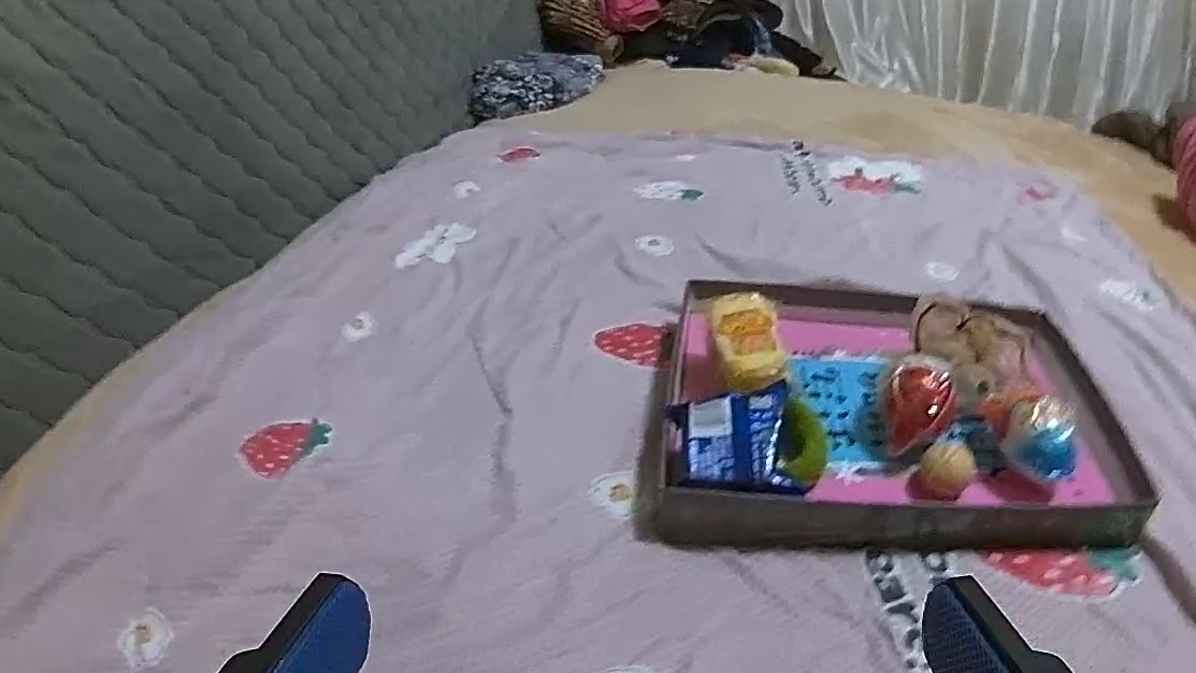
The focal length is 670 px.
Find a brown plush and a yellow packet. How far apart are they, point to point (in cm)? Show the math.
Brown plush: pixel (967, 341), depth ~ 42.7 cm
Yellow packet: pixel (747, 338), depth ~ 41.0 cm
Gap across the image ~ 16.1 cm
Depth gap = 42.7 - 41.0 = 1.7 cm
Straight-line distance = sqrt(gap across the image**2 + depth gap**2) = sqrt(16.1**2 + 1.7**2) = 16.2 cm
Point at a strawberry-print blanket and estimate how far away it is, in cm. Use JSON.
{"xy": [470, 470], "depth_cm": 37.4}
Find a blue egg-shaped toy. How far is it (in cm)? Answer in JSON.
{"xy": [1048, 438], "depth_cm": 33.8}
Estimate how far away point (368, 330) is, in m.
0.486
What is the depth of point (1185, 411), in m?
0.417
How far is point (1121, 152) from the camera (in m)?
1.243
